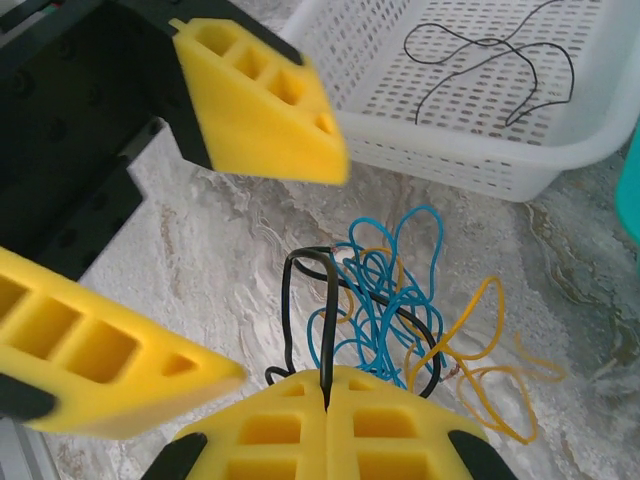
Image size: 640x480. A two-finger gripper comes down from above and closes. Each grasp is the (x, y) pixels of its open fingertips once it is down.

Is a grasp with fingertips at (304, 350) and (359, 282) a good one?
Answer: No

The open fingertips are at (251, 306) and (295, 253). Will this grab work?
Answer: No

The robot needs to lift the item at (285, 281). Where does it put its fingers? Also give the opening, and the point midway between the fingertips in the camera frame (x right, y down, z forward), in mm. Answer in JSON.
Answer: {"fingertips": [[256, 326], [320, 278]], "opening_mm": 56, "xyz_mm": [-23, 43, 275]}

